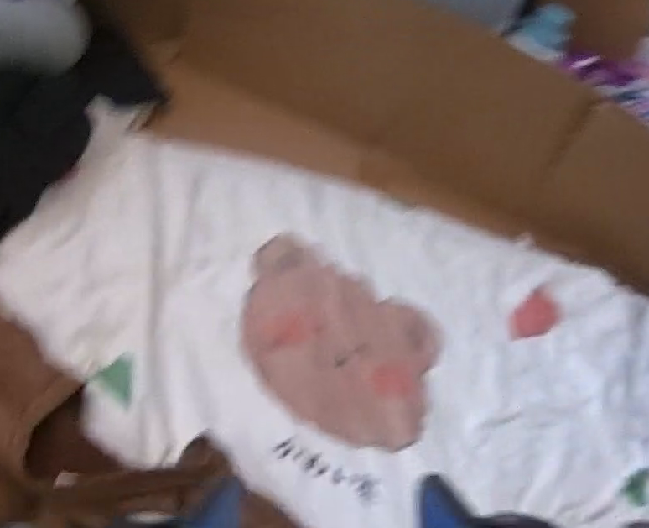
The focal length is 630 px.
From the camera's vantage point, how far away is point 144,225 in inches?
23.04

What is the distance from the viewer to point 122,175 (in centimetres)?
61.0

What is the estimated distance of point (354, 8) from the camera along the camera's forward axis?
651 mm

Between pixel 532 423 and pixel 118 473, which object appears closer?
pixel 118 473

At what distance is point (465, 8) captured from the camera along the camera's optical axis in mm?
673

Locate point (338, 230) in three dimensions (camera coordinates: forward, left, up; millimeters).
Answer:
(652, -14, 35)

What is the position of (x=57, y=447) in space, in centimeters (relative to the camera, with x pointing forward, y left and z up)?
(41.3, 19.7, -13.0)

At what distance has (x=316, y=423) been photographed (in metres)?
0.528

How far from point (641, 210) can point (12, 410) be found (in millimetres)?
694

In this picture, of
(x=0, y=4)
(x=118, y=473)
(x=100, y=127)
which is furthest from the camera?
(x=100, y=127)

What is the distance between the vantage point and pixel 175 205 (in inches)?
23.98

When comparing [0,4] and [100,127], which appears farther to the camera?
[100,127]

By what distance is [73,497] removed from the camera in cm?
39.7

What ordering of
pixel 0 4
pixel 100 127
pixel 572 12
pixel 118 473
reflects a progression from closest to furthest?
pixel 118 473
pixel 0 4
pixel 100 127
pixel 572 12

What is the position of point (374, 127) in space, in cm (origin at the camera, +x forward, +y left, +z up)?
(76.3, -6.1, 17.1)

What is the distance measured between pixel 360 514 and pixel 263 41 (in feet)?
1.738

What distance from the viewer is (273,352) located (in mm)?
554

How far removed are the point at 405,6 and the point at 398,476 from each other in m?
0.482

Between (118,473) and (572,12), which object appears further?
(572,12)

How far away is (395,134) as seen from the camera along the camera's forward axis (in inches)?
29.92

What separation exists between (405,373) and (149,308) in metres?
0.245

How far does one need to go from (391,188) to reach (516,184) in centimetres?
15.6

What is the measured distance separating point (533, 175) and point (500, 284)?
15.1 cm
